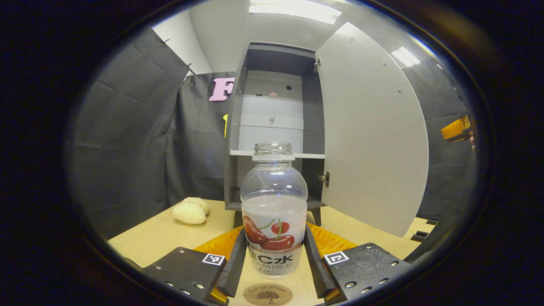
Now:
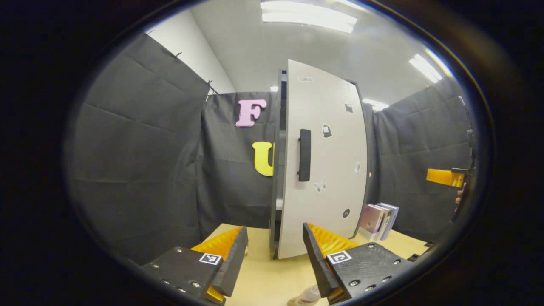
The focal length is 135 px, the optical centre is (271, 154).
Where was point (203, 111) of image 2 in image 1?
[180, 88]
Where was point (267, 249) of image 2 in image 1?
[229, 218]
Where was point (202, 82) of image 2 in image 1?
[183, 64]
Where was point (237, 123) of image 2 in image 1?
[210, 98]
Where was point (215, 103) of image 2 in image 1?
[192, 82]
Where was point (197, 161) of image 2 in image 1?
[168, 133]
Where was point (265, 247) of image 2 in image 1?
[228, 216]
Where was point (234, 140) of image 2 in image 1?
[206, 113]
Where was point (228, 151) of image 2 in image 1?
[199, 123]
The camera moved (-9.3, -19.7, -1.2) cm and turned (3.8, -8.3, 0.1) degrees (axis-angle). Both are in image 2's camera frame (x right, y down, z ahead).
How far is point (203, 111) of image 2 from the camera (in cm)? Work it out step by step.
Match in image 1: (180, 88)
Lens distortion: too large to triangulate
Depth by eye: about 119.8 cm
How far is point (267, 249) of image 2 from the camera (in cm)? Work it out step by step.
Match in image 1: (229, 218)
Lens distortion: too large to triangulate
Depth by eye: about 55.8 cm
